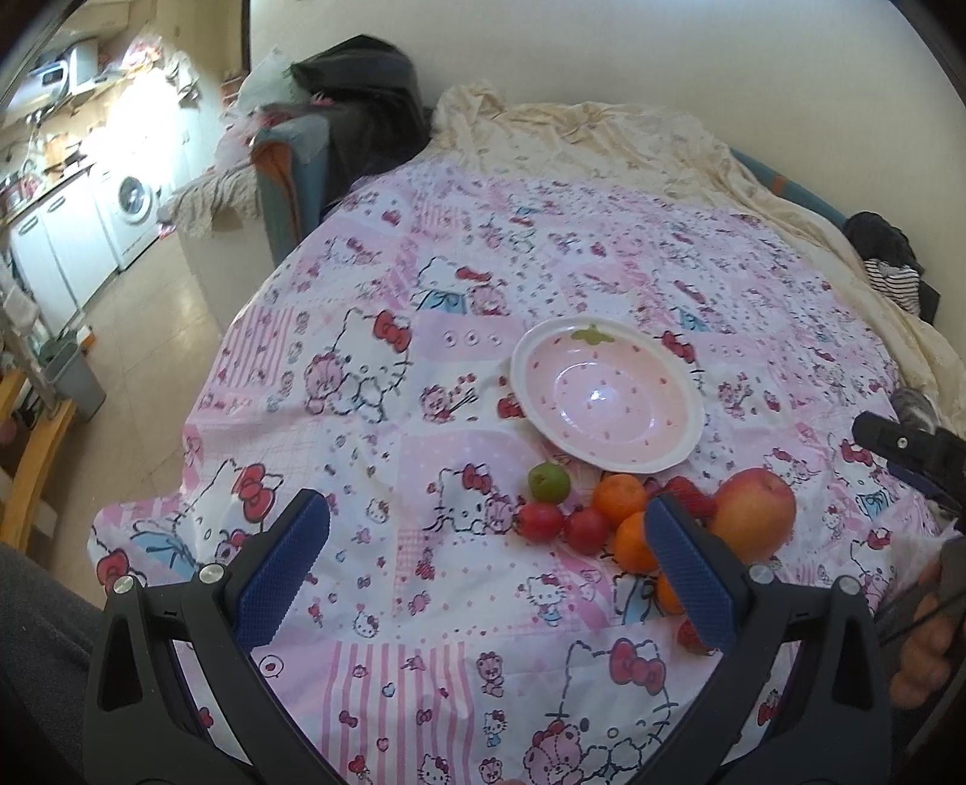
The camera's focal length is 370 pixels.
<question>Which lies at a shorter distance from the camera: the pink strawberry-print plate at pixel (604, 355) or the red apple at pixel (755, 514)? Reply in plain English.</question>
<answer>Of the pink strawberry-print plate at pixel (604, 355) and the red apple at pixel (755, 514), nearest the camera position is the red apple.</answer>
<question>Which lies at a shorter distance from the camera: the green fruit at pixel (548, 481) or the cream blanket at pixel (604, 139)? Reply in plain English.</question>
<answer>Of the green fruit at pixel (548, 481) and the cream blanket at pixel (604, 139), nearest the camera position is the green fruit.</answer>
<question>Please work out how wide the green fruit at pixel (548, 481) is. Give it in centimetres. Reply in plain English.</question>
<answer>For the green fruit at pixel (548, 481), the width is 3.2 cm.</answer>
